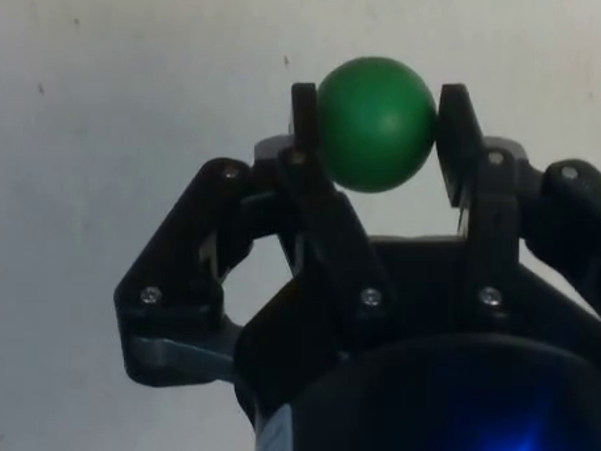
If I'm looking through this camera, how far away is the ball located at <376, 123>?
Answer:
20.8 cm
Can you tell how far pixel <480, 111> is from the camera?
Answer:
45.1 cm
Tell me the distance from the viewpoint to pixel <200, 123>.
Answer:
43.3 cm
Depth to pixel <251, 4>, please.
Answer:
40.4 cm
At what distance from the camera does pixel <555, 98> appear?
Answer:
45.3 cm
